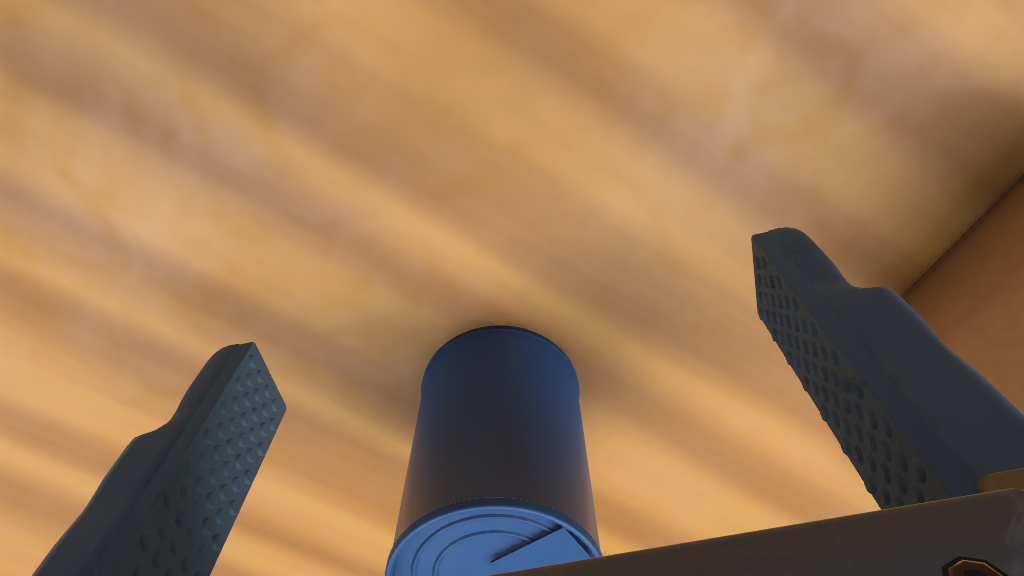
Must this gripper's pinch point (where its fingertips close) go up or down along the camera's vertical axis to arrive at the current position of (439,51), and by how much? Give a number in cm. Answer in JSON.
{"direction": "up", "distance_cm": 8.1}

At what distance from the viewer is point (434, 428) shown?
0.22 metres

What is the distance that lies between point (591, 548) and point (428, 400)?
79 millimetres

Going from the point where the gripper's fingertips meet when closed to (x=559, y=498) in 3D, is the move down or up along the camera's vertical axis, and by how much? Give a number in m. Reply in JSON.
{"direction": "down", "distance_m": 0.048}

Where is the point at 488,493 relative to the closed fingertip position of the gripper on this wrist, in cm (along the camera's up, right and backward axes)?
(-4.5, -0.4, -2.7)

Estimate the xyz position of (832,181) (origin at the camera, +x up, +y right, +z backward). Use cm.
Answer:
(3.6, 10.7, -22.9)

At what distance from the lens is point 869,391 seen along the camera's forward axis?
0.10 metres

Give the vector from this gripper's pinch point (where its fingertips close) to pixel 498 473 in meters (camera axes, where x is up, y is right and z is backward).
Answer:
(-0.042, -0.002, -0.033)

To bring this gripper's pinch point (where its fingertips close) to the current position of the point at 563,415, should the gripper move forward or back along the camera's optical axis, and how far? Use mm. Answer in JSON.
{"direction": "forward", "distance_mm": 69}

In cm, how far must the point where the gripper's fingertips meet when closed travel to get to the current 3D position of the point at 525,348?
9.2

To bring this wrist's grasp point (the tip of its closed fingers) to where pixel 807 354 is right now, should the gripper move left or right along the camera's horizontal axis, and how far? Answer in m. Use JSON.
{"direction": "right", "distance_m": 0.054}

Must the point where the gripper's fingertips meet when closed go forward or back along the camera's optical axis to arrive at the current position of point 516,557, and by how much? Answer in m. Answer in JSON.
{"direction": "forward", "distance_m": 0.033}

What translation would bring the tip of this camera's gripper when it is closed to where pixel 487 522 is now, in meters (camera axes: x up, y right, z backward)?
(-0.054, -0.005, -0.030)

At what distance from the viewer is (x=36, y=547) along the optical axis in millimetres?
310

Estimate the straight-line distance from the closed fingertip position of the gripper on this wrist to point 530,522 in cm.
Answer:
6.1

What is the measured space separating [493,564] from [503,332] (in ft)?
0.28

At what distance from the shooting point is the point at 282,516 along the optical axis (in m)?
0.30

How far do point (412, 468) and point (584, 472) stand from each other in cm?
5.3

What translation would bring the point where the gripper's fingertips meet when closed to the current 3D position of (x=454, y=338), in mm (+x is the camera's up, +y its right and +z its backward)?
(-10, -19, -102)

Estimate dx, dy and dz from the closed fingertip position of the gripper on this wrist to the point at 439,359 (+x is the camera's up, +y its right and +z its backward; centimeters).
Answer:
(-1.8, -2.5, -10.0)
